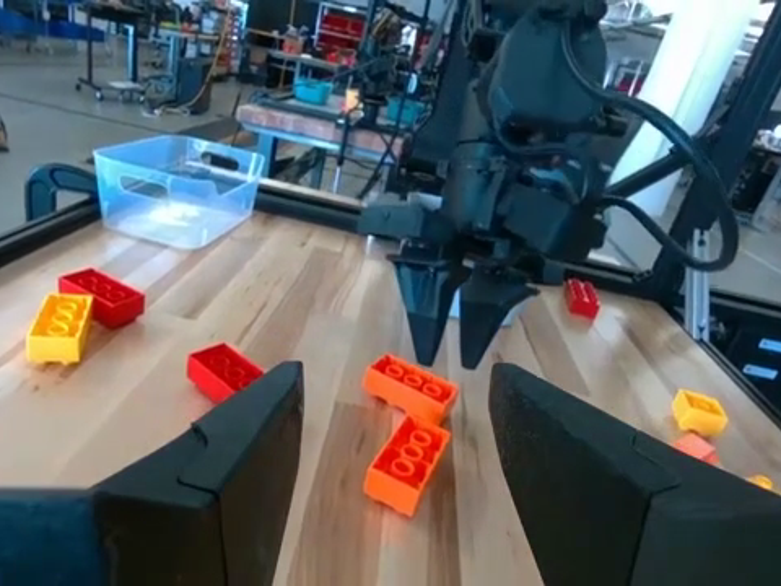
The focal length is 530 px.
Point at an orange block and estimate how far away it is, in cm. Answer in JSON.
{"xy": [399, 383], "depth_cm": 38.1}
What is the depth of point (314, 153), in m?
2.086
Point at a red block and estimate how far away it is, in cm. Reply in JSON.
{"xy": [117, 300], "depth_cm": 41.9}
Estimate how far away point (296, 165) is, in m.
2.157
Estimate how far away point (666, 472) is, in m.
0.064
